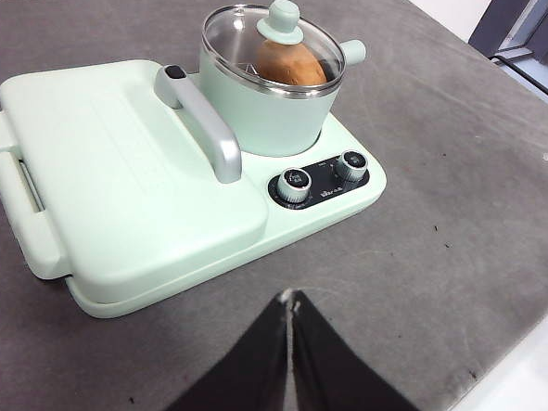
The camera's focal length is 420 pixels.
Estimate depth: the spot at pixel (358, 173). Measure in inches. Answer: about 18.2 in
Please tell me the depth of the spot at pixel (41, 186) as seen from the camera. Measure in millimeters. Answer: about 344 mm
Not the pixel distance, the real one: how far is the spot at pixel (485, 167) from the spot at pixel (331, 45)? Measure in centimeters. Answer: about 34.3 cm
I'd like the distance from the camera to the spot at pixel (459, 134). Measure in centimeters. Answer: about 69.5 cm
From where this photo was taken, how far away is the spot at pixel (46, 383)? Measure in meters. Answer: about 0.331 m
